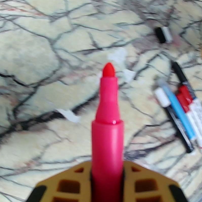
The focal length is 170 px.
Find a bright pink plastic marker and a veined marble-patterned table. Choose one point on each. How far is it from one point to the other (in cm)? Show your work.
Bright pink plastic marker: at (107, 117), depth ~ 7.2 cm
Veined marble-patterned table: at (35, 23), depth ~ 23.6 cm
Gap across the image ~ 15.7 cm
Depth gap = 23.6 - 7.2 = 16.4 cm
Straight-line distance = sqrt(gap across the image**2 + depth gap**2) = sqrt(15.7**2 + 16.4**2) = 22.7 cm
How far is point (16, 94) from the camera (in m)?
0.20
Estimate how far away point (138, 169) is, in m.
0.08
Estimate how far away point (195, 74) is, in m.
0.33
